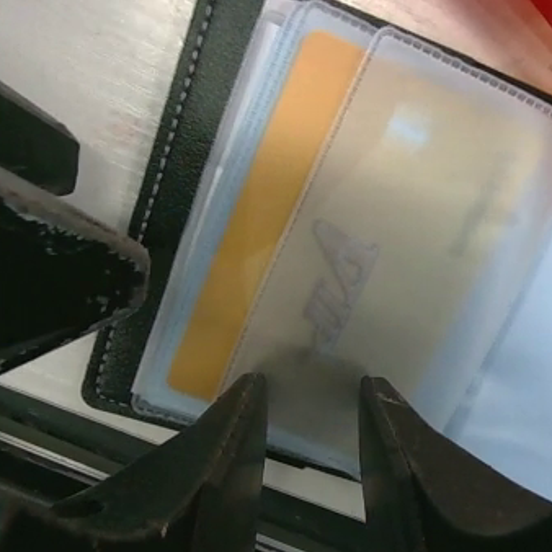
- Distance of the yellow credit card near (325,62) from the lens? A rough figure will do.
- 13 cm
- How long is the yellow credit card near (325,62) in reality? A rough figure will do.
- 8 cm
